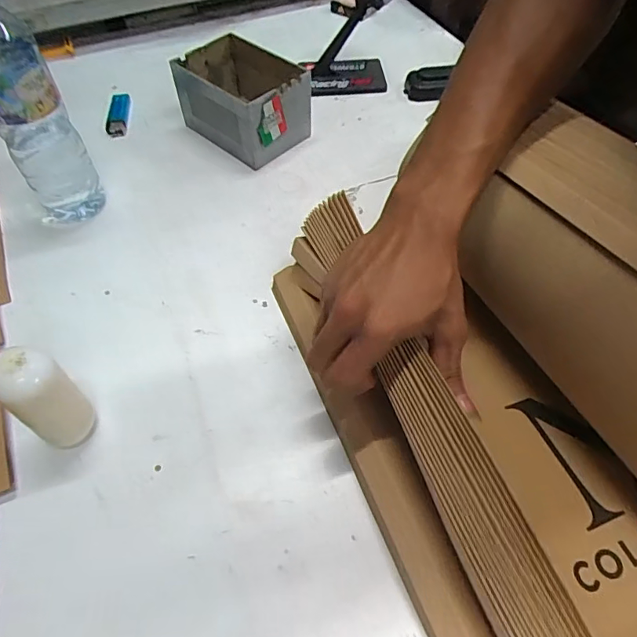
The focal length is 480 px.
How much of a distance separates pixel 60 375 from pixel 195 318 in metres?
0.14

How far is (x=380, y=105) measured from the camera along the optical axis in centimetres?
65.3

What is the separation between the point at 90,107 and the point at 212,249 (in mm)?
332

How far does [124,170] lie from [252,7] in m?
0.44

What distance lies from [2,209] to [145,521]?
39.2cm

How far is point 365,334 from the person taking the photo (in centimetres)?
30.4

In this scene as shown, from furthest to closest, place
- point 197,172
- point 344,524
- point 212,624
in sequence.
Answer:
1. point 197,172
2. point 344,524
3. point 212,624

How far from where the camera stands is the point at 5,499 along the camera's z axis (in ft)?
1.16

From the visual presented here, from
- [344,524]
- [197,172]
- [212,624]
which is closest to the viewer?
[212,624]

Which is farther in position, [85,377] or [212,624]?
[85,377]

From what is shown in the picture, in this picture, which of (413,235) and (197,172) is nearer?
(413,235)

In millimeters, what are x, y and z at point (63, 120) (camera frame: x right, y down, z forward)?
(-254, -198, 481)

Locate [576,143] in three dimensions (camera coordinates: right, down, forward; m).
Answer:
(0.181, -0.123, 0.337)

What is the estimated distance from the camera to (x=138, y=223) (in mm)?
526

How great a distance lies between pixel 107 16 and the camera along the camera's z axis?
27.94 inches

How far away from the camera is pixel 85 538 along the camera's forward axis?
1.108 feet

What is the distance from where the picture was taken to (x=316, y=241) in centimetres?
41.4

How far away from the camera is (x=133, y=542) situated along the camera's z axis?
33.6 centimetres

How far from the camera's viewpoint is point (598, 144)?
332mm

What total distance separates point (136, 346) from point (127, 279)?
0.08m

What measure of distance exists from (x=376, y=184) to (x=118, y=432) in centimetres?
37.7

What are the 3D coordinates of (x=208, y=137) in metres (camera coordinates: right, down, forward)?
(-0.139, -0.228, 0.608)

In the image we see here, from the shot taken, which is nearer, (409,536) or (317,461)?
(409,536)
